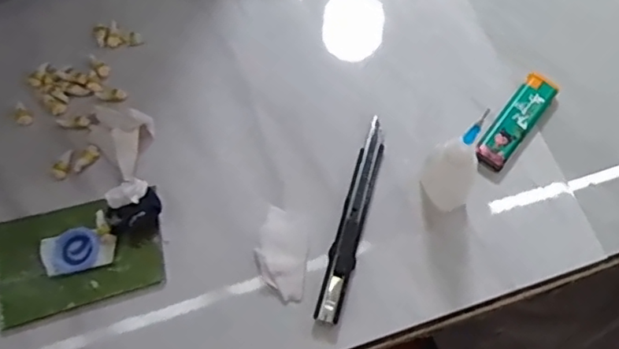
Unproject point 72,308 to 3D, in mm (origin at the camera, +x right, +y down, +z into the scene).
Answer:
(-143, 81, 347)

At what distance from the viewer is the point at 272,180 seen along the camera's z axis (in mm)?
380

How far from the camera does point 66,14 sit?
448 mm

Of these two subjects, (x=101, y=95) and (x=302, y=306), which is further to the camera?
(x=101, y=95)

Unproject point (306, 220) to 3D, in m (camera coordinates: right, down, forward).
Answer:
(-0.002, 0.029, 0.364)

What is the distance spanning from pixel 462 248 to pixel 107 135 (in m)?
0.245

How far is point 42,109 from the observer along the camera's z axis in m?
0.396

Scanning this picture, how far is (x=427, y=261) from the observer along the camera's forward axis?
1.171 ft

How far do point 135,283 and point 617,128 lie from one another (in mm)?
338

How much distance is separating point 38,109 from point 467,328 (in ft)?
1.458

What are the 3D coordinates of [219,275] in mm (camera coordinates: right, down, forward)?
(-56, 63, 355)

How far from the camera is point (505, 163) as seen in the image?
1.235 feet

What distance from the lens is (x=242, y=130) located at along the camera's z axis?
1.297ft

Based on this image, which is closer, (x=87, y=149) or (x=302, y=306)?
(x=302, y=306)

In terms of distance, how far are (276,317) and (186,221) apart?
0.085 meters

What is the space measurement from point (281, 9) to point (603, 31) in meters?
0.243

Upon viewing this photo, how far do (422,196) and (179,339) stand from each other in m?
0.176

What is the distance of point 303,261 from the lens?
35.4cm

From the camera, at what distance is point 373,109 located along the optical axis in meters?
0.396

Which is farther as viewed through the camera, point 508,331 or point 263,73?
point 508,331

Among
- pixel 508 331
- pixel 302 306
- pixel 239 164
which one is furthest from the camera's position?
pixel 508 331

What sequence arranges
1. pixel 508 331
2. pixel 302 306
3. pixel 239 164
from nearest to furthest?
pixel 302 306, pixel 239 164, pixel 508 331

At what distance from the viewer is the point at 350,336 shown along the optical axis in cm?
34.1
